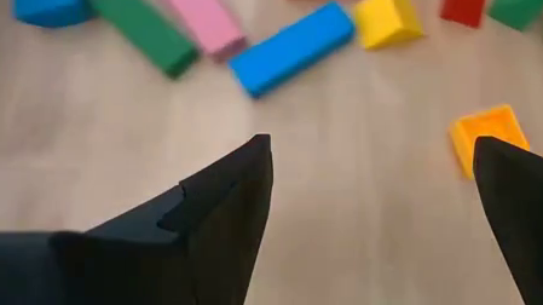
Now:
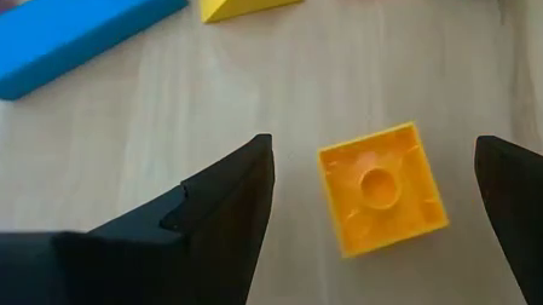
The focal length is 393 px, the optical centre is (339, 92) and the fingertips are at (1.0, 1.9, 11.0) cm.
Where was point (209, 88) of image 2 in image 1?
[373, 91]
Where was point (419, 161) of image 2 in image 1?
[515, 129]
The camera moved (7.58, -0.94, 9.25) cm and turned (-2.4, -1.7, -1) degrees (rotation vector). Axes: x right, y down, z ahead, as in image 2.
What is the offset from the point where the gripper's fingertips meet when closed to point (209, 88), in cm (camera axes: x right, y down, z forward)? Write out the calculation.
Match in image 1: (373, 91)
Lens distortion: small
Without the rotation = (373, 91) rotated by (2.4, 1.7, 1) degrees = (385, 75)
Shift in x = 385 − 209 = 176 px
Pixels from centre = 385 − 339 = 46 px
Depth = (focal length × move right − pixels from centre × move ahead) / shift = (393 × 7.58 − 46 × 9.25) / 176 = (2978.94 − 425.5) / 176 = 2553.44 / 176 = 14.5 cm
Right of the camera = (x − centre x) × depth / focal length = (209 − 339) × 14.5 / 393 = -4.8 cm
Down from the camera = (y − centre y) × depth / focal length = (88 − 92) × 14.5 / 393 = -0.1 cm
Offset = (right, down, depth) − fingertips = (-4.8, -0.1, 14.5) − (1.0, 1.9, 11.0) = (-5.8, -2.0, 3.5) cm
Is that point where the fingertips would close? no
